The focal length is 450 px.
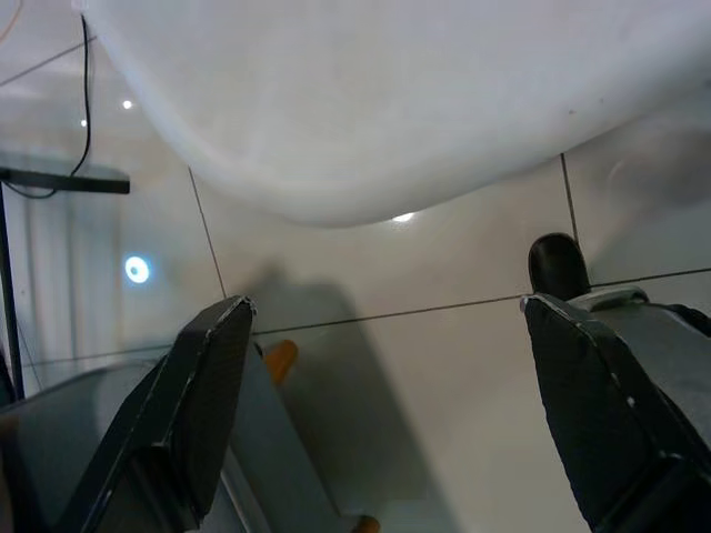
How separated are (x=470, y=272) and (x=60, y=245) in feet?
2.76

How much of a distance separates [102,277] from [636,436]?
102.2cm

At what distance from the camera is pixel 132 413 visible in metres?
0.07

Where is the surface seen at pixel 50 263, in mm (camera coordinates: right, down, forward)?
(-662, -2, 950)

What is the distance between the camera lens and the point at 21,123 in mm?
919

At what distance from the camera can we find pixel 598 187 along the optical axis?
0.60 meters

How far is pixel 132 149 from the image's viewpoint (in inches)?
33.82

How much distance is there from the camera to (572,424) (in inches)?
3.41

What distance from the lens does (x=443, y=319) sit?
0.73 m

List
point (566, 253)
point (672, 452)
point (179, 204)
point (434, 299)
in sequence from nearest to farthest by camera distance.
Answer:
point (672, 452) → point (566, 253) → point (434, 299) → point (179, 204)

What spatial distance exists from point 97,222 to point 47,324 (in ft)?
0.88

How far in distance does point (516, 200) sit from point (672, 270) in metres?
0.22

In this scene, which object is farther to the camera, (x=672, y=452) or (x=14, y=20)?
(x=14, y=20)

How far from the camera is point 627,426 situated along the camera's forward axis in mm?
71

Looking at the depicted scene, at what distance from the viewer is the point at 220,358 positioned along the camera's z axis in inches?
3.40

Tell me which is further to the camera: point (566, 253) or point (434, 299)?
point (434, 299)

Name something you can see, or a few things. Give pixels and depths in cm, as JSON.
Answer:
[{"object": "glossy pale floor tiles", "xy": [444, 323], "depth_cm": 73.1}]

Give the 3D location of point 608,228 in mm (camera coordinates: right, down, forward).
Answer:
(336, -50, 606)
